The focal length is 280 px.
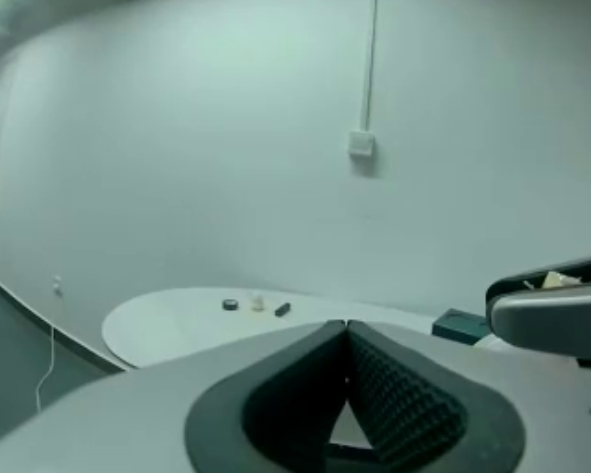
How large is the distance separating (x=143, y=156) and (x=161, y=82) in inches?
14.95

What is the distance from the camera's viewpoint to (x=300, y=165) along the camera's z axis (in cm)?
104.2

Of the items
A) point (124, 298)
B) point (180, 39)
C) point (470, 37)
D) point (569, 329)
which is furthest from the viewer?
point (124, 298)

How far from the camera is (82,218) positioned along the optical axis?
1.48 meters

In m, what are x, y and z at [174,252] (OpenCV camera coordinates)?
(-0.549, 0.081, 1.265)

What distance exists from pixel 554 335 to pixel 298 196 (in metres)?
0.99

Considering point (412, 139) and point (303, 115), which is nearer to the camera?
point (412, 139)

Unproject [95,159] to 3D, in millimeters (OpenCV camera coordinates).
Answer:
(-1146, -382, 1409)

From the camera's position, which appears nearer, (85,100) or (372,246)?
(372,246)

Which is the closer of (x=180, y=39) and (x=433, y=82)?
(x=433, y=82)

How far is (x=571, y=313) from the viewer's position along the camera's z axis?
0.09m

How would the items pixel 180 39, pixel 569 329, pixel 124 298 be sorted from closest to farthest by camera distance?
pixel 569 329
pixel 180 39
pixel 124 298

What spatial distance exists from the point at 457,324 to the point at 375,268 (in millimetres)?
364

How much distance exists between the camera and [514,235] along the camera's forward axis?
32.60 inches

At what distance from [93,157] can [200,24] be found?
94.4 centimetres

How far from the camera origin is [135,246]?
134.4 cm

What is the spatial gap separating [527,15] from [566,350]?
1381mm

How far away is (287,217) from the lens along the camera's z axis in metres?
1.08

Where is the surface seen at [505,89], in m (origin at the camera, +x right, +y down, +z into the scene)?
(0.780, -0.529, 0.765)

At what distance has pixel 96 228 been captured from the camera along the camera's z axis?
56.51 inches

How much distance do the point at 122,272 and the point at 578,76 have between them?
229.6 centimetres

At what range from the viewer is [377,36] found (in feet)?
2.91

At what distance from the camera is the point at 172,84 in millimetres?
1201
